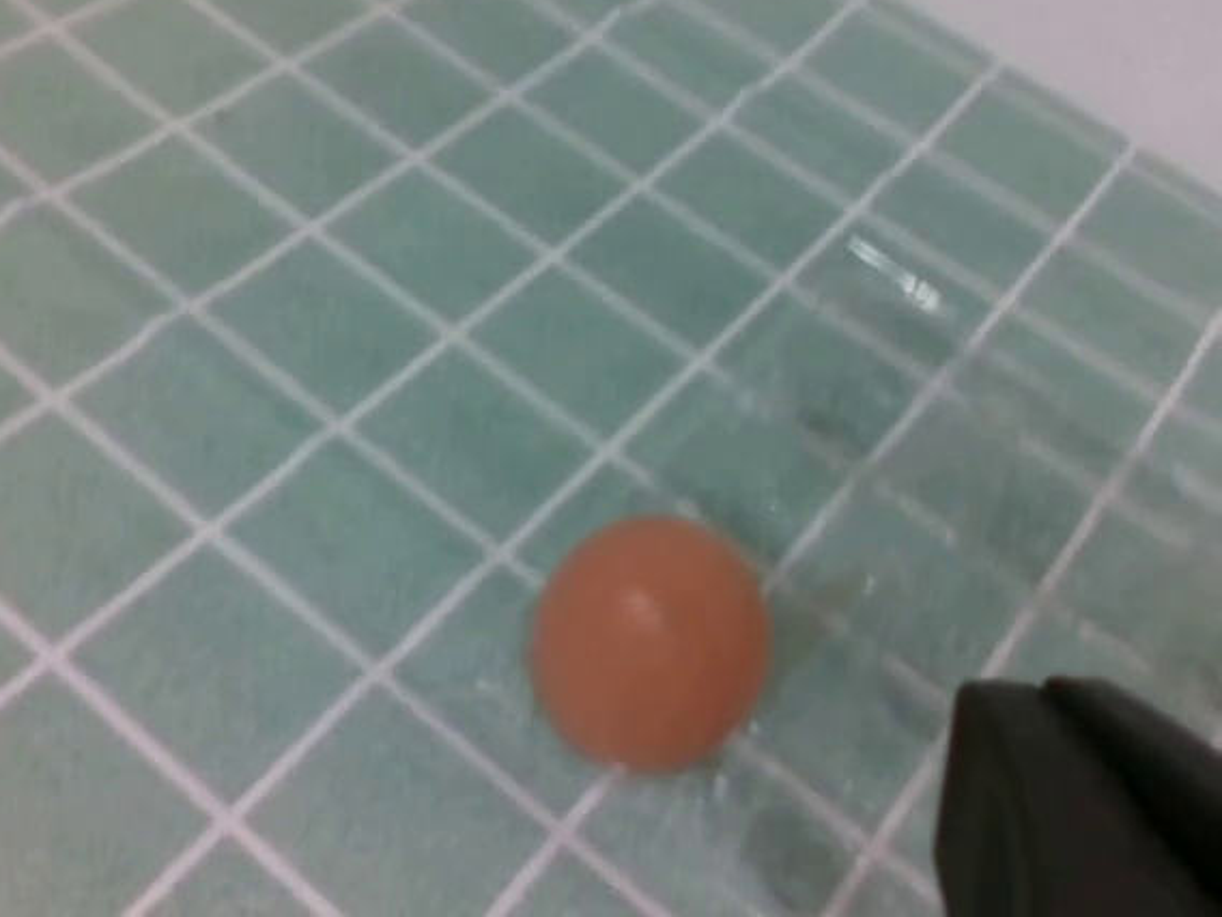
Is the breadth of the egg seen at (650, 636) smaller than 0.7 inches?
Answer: No.
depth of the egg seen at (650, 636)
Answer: Roughly 23.5 centimeters.
